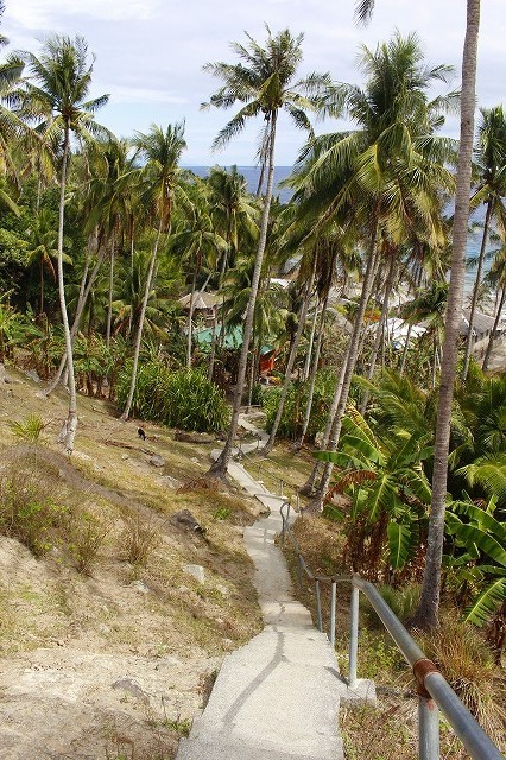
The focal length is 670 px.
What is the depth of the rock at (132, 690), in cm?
564.8
